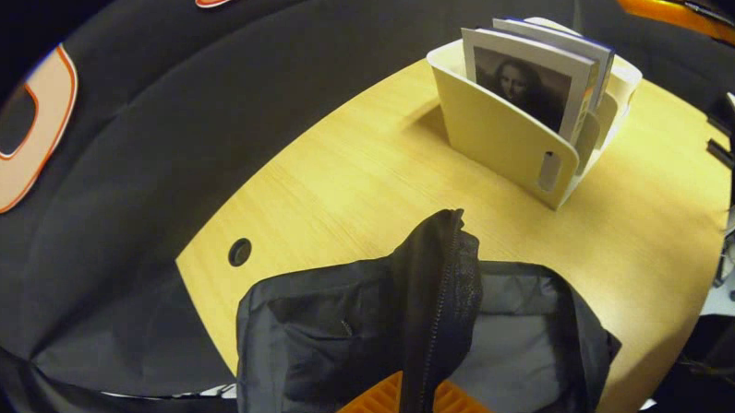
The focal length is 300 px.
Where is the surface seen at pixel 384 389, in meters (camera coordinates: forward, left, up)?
(0.104, -0.005, -0.088)

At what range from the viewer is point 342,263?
42.3cm

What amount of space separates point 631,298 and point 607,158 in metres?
0.278

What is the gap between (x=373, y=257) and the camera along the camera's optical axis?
41.2 cm

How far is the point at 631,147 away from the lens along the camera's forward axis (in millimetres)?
378

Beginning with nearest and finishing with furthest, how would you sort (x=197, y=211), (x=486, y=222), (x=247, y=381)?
(x=247, y=381) < (x=486, y=222) < (x=197, y=211)

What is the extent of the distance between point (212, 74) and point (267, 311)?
0.414m

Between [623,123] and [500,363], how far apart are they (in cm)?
57.1

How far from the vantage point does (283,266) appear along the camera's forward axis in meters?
0.456

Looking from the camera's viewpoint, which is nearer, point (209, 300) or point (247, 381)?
point (247, 381)

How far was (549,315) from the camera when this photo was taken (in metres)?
0.267

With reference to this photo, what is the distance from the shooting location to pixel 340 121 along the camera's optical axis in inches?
24.07

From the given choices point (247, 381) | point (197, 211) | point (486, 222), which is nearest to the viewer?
point (247, 381)

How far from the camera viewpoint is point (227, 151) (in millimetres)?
511

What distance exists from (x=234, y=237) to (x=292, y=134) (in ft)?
0.867

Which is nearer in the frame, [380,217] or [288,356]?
[288,356]

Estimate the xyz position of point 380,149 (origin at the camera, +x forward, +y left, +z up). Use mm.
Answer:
(528, -22, 118)

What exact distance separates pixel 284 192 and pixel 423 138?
0.276m

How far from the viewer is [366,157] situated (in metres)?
0.528

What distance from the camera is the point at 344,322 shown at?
0.320 metres

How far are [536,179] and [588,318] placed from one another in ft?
0.713

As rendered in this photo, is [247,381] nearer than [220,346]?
Yes

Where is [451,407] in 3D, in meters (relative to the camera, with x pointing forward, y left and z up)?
(0.086, -0.031, -0.088)
